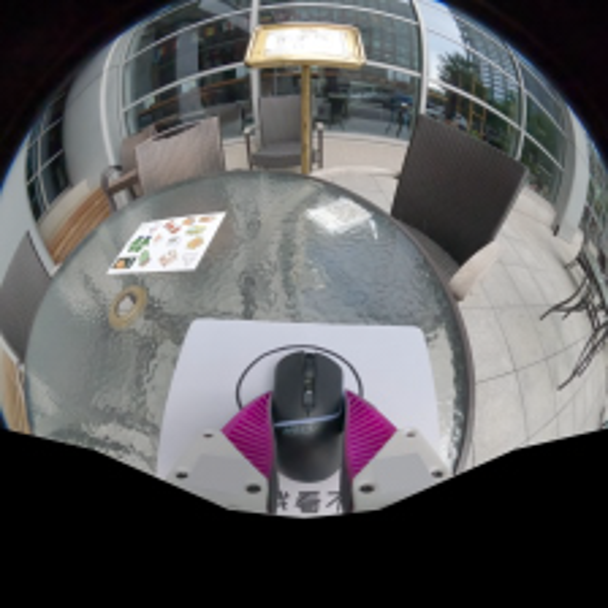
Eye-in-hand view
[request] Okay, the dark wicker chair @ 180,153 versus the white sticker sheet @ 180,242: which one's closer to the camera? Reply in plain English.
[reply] I'd say the white sticker sheet.
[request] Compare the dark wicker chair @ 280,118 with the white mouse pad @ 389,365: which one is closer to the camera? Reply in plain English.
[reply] The white mouse pad is closer to the camera.
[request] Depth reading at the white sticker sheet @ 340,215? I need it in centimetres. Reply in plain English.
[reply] Maybe 38.8cm.
